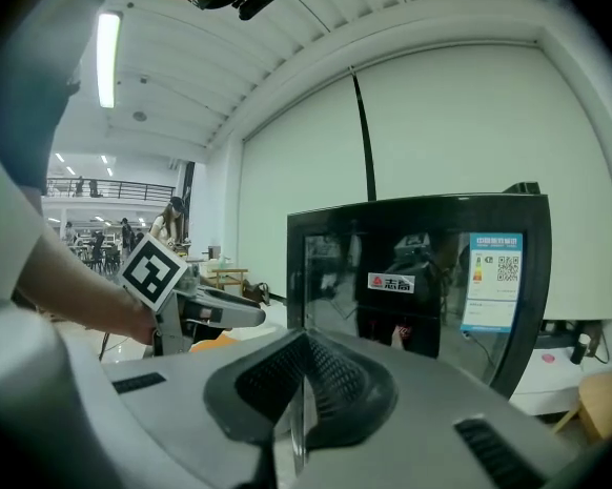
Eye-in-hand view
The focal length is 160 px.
Is pixel 184,277 less than 8 centimetres away from where the picture was taken?
1. No 2. Yes
1
Is it pixel 175,190 or pixel 268,136 that's farther from the camera?
1. pixel 175,190 2. pixel 268,136
1
Estimate the extra distance from the camera to pixel 223,174 compared with pixel 326,138.
1. 20 centimetres 2. 161 centimetres 3. 80 centimetres 4. 39 centimetres
3
What's the camera's distance to pixel 232,107?
1. 83 centimetres 2. 167 centimetres
2
Pixel 201,116: more than 100 centimetres from the lens or not?
1. Yes 2. No
1
Next, the distance between pixel 184,277 and pixel 268,136.
1. 110 centimetres 2. 32 centimetres 3. 205 centimetres 4. 59 centimetres
3
